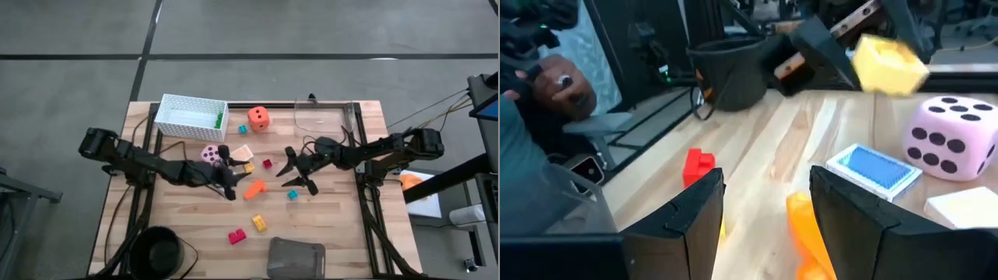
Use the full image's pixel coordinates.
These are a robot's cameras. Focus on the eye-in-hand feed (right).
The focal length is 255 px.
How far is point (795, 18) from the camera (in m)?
1.681
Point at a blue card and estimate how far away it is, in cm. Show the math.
Location: (876, 169)
Edge pixels: (837, 153), (908, 187)
Apparent size = sqrt((908 - 837)^2 + (187 - 153)^2) = 79 px
True size ≈ 9.3 cm
Distance = focal length * true size / apparent size = 255 * 9.3 / 79 = 30.0 cm
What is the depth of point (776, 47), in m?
0.248
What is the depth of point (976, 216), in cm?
23.8
